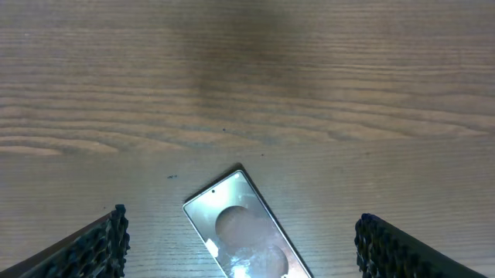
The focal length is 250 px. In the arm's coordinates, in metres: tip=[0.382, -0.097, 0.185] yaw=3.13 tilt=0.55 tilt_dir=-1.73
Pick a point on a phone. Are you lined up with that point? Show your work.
Phone: pixel (250, 247)
Going straight down, the gripper lands at: (232, 184)
Error right in the picture ~ 0.021 m
Error up in the picture ~ -0.070 m
Picture right, in the arm's axes = (cos(yaw), sin(yaw)) = (cos(3.13), sin(3.13)) = (-1.000, 0.012)
Picture up, in the arm's axes = (-sin(yaw), cos(yaw)) = (-0.012, -1.000)
Move = error right * picture right + error up * picture up = 0.021 * (-1.000, 0.012) + (-0.070) * (-0.012, -1.000) = (-0.020, 0.070) m
Goal = tip + move = (0.382, -0.097) + (-0.020, 0.070) = (0.362, -0.027) m
Distance to move = sqrt((-0.020)**2 + 0.070**2) = 0.073 m
Lined up (within 0.02 m)? 0.073 >= 0.02, so no
